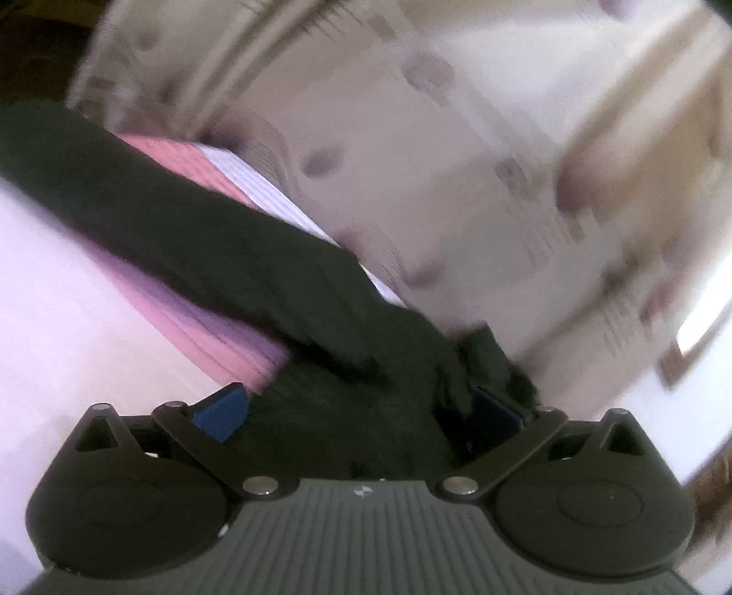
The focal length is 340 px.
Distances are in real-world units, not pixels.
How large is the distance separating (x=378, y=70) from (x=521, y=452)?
0.566 meters

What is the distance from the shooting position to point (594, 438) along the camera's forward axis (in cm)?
6.9

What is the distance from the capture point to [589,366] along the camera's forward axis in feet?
1.709

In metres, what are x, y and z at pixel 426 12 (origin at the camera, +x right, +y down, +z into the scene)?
(0.102, -0.462, 0.388)

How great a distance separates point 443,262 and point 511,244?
0.117 metres

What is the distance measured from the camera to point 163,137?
0.475m

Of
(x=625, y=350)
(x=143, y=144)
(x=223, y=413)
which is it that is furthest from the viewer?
(x=625, y=350)

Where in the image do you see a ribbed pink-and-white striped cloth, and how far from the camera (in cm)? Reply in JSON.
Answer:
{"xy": [192, 165], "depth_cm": 37.4}

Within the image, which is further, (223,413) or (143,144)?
(143,144)

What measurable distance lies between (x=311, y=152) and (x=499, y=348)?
0.459 m

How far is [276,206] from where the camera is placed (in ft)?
1.618

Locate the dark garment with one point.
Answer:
(192, 220)

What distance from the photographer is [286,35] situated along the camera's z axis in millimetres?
403

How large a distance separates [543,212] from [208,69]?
1.915ft

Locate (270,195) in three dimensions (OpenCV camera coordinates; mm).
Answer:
(-147, -167, 506)

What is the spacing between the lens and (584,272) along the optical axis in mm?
500

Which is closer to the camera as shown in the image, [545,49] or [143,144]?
[143,144]

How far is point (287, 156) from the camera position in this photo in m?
0.547

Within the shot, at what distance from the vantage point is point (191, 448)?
0.222 ft
